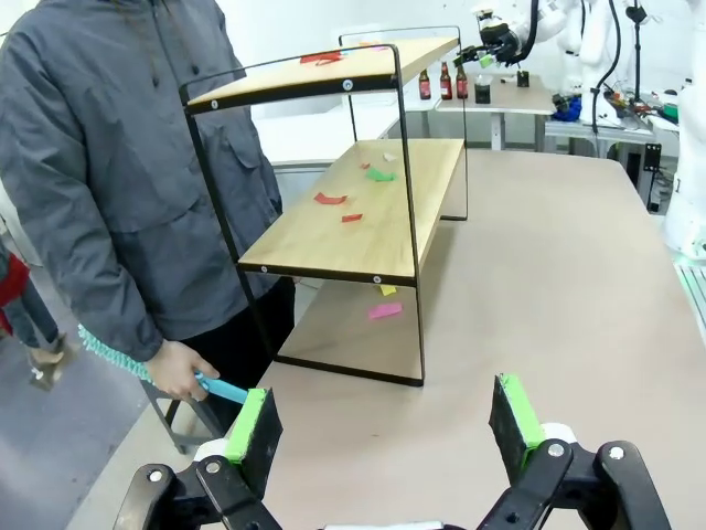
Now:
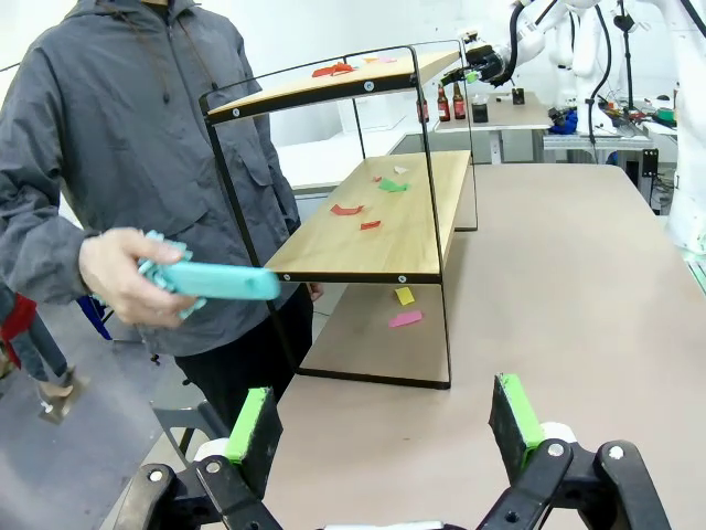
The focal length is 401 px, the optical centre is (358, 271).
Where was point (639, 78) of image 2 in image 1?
[647, 71]
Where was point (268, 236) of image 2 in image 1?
[257, 219]
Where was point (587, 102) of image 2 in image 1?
[592, 91]
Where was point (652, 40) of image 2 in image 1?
[663, 33]
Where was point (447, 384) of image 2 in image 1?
[420, 382]
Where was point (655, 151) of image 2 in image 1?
[658, 146]
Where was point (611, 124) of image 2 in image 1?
[615, 115]
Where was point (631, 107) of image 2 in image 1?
[637, 99]
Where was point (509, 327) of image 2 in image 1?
[488, 326]
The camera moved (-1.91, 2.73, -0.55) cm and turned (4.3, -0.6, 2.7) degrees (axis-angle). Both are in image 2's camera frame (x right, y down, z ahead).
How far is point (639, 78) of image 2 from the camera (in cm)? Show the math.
Match in image 1: (647, 71)
Lens distortion: too large to triangulate
Depth: about 261.1 cm
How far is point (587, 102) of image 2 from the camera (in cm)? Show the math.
Match in image 1: (592, 91)
Lens distortion: too large to triangulate
Depth: about 159.0 cm
